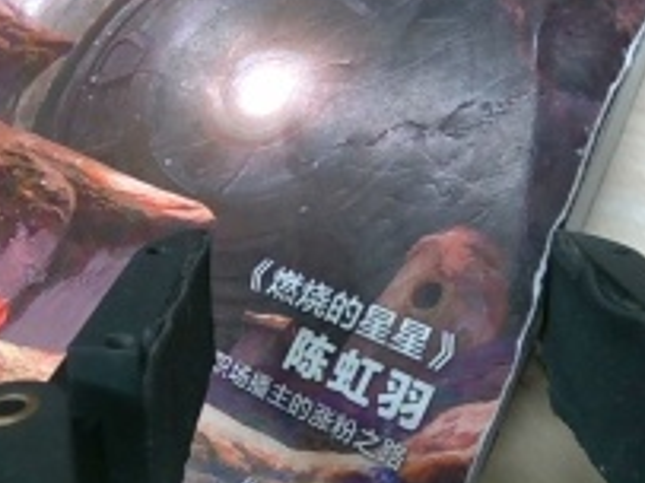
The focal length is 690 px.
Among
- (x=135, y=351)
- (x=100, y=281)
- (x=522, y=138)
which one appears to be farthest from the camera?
(x=100, y=281)

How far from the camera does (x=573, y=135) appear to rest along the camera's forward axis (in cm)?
9.7

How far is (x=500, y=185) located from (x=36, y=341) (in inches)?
3.28

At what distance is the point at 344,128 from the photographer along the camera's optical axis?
0.368ft

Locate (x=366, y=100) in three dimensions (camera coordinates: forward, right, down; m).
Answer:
(0.113, 0.007, -0.023)

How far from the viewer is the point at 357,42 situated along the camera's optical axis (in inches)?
4.76

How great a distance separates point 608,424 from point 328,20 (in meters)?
0.09

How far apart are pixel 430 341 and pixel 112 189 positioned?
6.6 centimetres

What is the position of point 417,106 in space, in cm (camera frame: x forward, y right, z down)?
(10.8, 1.5, -2.1)

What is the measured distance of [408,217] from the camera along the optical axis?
0.10m

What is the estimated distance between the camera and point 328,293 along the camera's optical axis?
0.10m

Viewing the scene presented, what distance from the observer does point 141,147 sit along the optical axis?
0.13 metres

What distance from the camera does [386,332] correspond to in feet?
0.36

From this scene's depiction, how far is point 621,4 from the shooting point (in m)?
0.10

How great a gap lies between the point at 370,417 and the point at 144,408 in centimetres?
4.8

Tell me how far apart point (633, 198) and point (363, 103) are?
48 millimetres

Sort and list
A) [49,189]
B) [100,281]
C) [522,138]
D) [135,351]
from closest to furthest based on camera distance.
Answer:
[135,351] < [522,138] < [100,281] < [49,189]

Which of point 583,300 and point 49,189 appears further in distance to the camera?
point 49,189

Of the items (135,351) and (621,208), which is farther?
(621,208)

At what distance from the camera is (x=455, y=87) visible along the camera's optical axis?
10.7cm

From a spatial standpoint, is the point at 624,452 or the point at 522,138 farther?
the point at 522,138

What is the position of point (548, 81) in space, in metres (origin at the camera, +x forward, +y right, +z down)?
(0.101, 0.033, -0.024)
